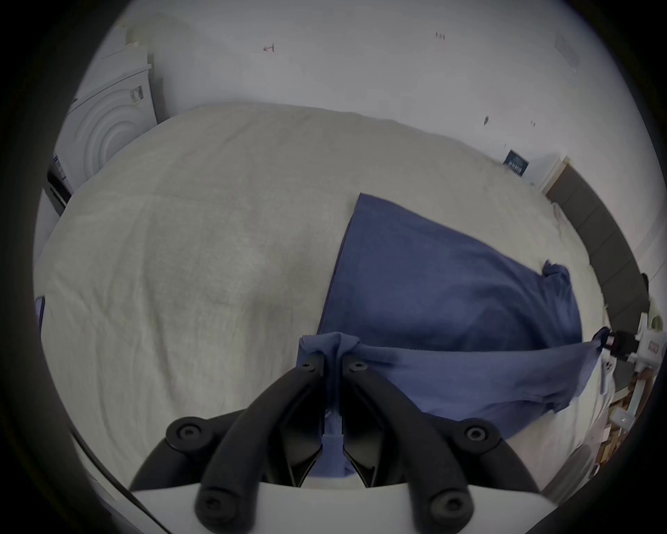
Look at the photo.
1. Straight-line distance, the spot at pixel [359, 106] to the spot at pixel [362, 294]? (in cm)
82.3
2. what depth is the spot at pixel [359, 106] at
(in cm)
63.0
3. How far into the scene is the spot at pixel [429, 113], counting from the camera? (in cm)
59.9
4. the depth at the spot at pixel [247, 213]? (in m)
0.220
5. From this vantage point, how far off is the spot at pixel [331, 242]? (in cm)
21.5
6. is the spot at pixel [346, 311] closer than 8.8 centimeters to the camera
Nope
